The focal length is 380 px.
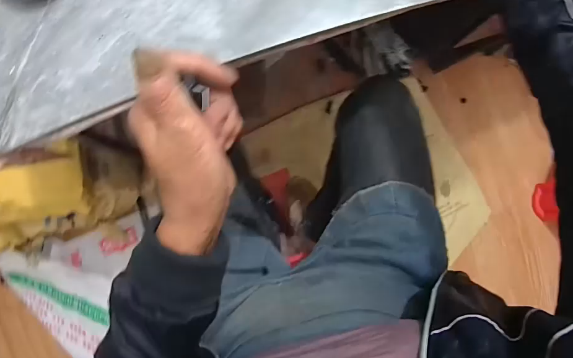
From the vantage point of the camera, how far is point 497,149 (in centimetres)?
127.9

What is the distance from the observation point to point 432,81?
1.152 m

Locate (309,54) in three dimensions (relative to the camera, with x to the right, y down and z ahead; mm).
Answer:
(72, -382, 1130)

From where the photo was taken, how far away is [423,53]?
107.1 cm

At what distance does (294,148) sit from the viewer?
1.134 metres

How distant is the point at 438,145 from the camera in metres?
1.182

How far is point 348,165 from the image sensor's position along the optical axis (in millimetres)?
592

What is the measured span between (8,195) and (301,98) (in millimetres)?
854

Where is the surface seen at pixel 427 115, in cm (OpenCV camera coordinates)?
(45.8, -19.6, 116.1)

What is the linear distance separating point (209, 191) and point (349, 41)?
1070 millimetres

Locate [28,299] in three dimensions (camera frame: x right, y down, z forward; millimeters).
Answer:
(-888, 450, 1068)

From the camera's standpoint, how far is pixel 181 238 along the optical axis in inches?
9.72

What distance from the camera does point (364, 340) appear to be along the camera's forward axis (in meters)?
0.285

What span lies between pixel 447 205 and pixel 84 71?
1.094m

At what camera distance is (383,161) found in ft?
1.747

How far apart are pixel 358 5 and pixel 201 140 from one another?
231mm
